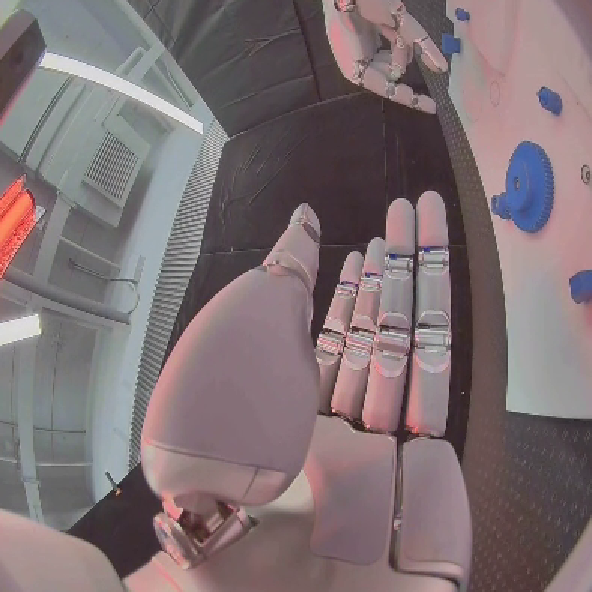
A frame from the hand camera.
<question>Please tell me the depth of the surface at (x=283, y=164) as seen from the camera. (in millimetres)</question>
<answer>1016 mm</answer>
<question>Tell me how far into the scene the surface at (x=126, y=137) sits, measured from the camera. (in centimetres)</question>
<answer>139 cm</answer>
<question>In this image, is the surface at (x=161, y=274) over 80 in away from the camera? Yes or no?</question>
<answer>No</answer>
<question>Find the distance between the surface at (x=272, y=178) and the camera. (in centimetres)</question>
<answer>103 cm</answer>
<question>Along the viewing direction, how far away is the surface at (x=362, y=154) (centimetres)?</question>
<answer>82 cm</answer>
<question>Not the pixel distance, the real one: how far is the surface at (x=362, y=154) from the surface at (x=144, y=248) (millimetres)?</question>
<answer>1773 mm</answer>
